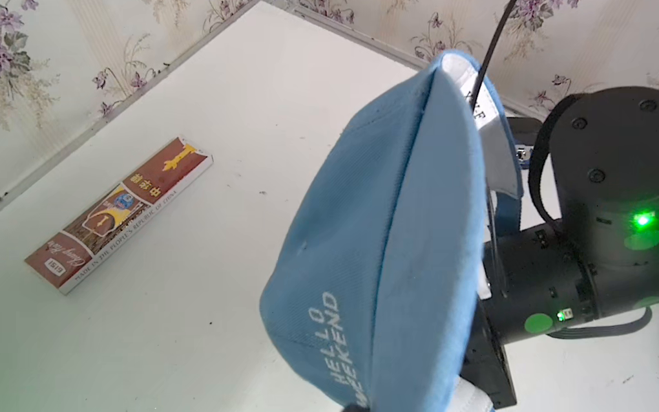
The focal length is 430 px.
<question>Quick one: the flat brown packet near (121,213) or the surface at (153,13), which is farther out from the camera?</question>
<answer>The surface at (153,13).</answer>
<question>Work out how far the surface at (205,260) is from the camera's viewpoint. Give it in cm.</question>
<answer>47 cm.</answer>
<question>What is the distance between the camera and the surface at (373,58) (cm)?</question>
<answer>66 cm.</answer>
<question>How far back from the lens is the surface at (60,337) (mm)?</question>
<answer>433 mm.</answer>
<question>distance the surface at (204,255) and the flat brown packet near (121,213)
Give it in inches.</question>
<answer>4 in.</answer>
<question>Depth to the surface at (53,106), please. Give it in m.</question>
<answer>0.54 m.</answer>
